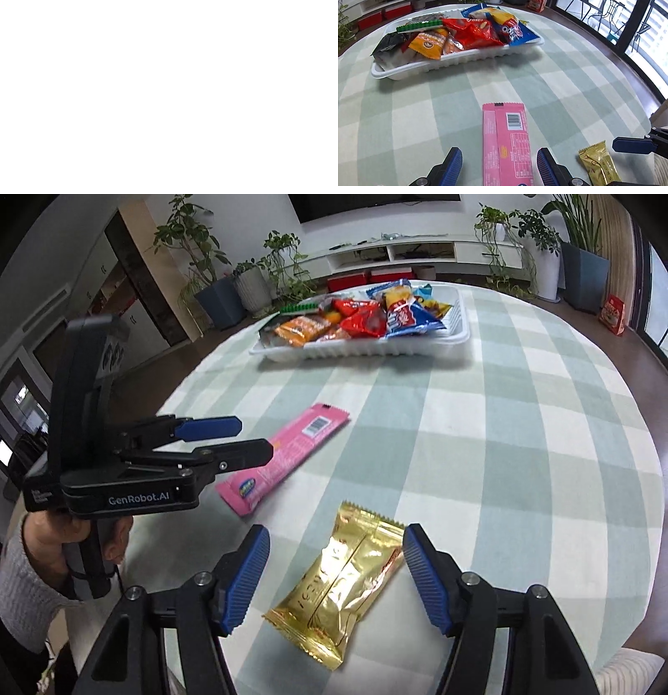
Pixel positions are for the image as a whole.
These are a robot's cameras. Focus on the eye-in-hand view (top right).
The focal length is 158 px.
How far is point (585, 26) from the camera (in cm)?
206.2
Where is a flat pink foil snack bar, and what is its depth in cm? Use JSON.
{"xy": [507, 159], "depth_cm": 14.6}
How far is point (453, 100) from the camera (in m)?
0.194
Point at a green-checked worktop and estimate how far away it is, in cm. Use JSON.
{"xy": [376, 126], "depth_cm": 15.4}
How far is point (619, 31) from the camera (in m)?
1.996
